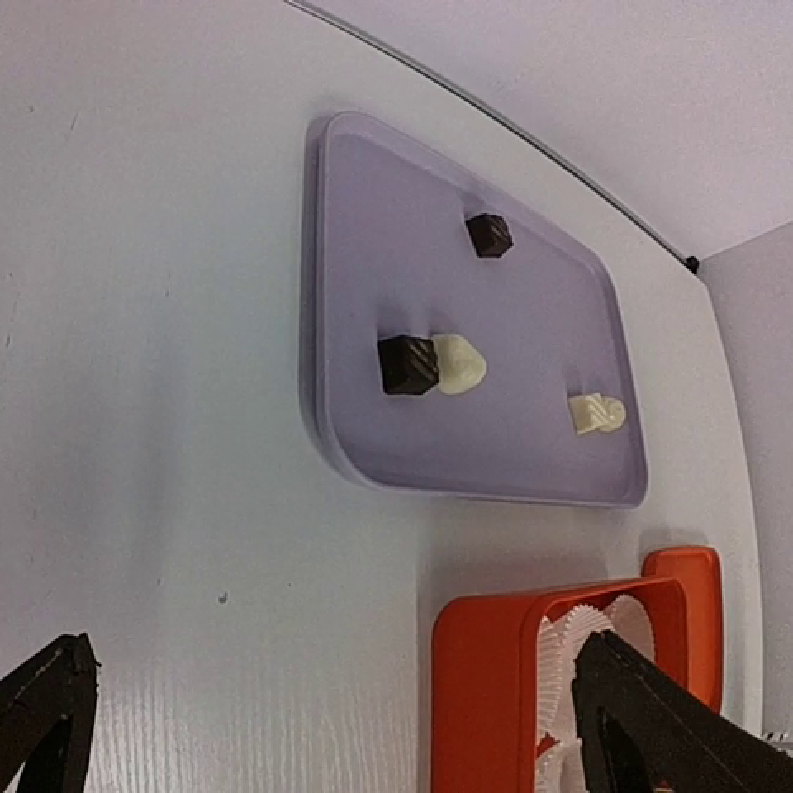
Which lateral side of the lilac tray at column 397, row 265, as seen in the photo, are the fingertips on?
Left.

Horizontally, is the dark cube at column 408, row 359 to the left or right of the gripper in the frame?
Right.

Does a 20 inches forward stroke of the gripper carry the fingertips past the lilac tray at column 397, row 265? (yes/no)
Yes.

